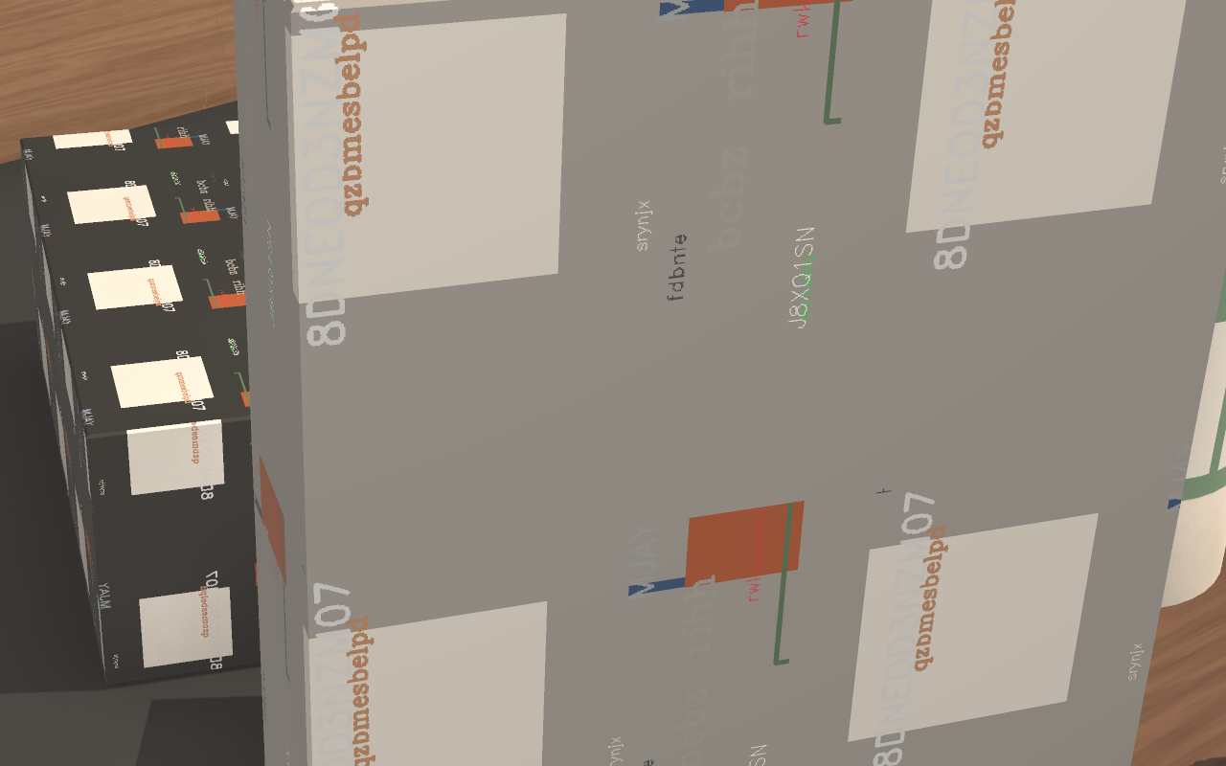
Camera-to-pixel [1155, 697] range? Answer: 27.6 inches or so.
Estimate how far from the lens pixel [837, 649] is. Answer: About 19.7 inches from the camera.
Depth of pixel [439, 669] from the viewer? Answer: About 18.4 inches from the camera.
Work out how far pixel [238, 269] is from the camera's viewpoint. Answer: Approximately 28.7 inches.
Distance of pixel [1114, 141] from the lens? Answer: Roughly 18.0 inches from the viewpoint.
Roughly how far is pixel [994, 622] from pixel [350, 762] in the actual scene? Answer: Roughly 5.6 inches.
